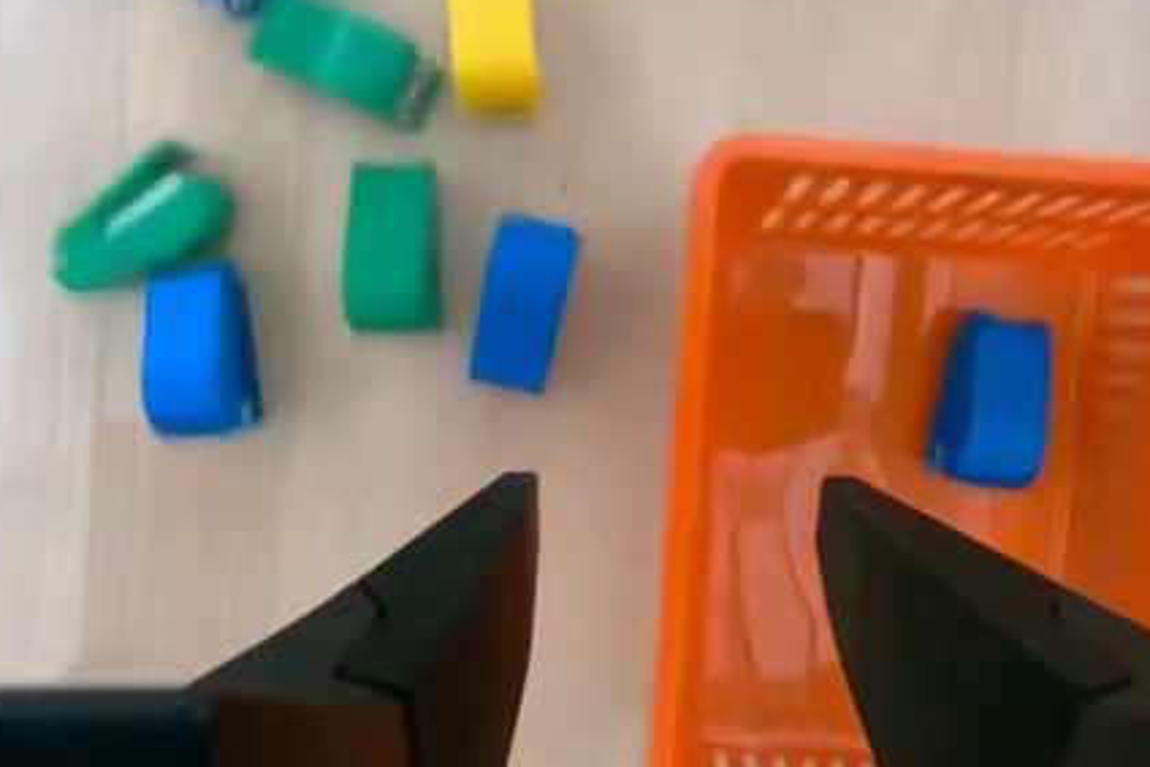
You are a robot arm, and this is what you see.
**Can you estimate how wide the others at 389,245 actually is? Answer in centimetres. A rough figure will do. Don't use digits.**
two centimetres

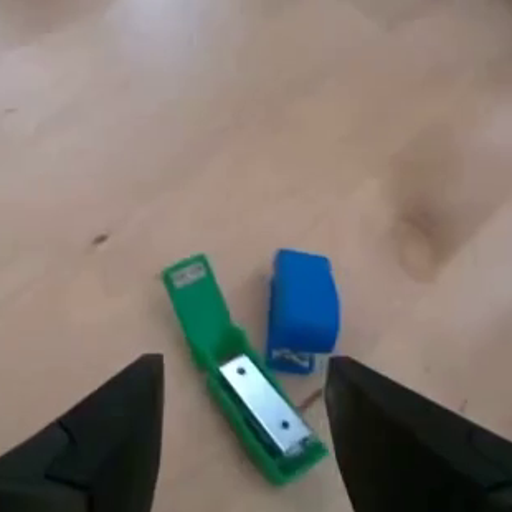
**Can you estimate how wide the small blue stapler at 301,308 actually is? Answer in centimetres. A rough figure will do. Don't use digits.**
two centimetres

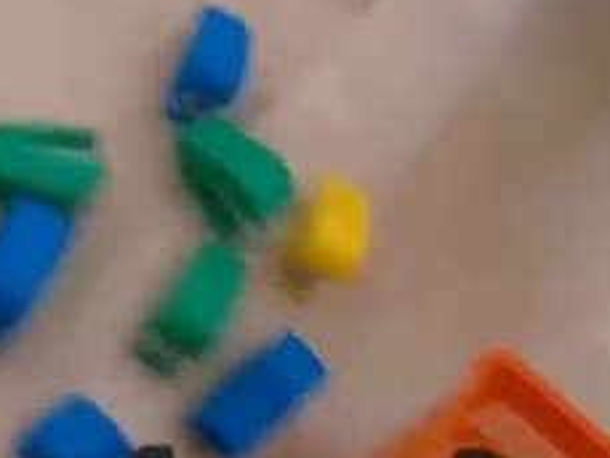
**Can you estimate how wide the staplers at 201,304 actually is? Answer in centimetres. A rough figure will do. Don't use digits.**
two centimetres

